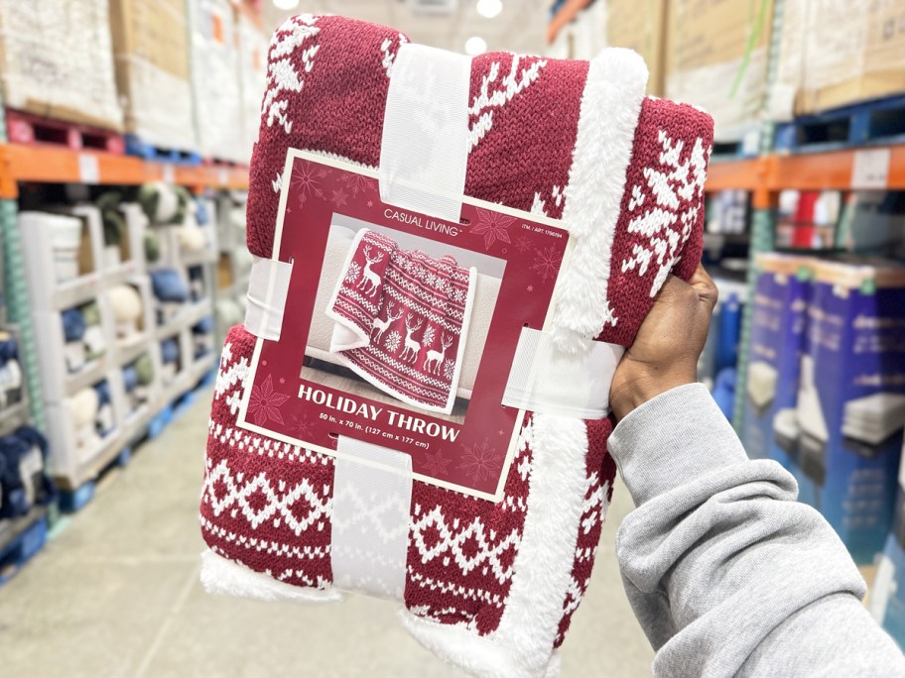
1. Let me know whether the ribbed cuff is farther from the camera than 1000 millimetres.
No
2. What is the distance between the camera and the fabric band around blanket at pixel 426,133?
637 millimetres
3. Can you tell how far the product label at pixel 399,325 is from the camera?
676 millimetres
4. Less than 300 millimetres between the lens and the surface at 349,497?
No
